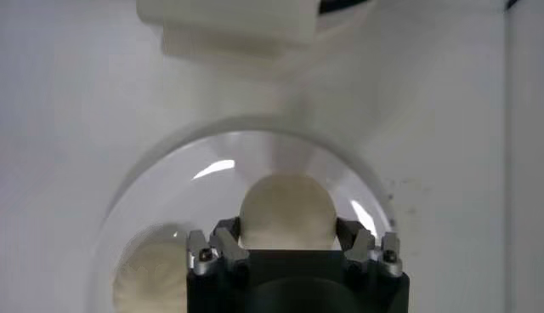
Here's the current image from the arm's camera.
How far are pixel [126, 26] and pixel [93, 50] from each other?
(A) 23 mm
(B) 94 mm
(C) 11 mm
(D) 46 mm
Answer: D
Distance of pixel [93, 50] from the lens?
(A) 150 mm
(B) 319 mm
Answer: B
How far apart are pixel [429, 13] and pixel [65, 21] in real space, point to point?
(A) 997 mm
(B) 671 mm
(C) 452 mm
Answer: C
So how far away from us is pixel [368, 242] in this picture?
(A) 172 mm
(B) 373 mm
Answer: A
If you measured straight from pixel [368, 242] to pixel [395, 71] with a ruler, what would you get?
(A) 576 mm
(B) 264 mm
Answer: B
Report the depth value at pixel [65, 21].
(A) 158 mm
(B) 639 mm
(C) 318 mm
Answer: C
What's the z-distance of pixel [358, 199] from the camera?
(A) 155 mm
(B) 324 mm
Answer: B
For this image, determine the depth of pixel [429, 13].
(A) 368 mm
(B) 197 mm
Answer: A
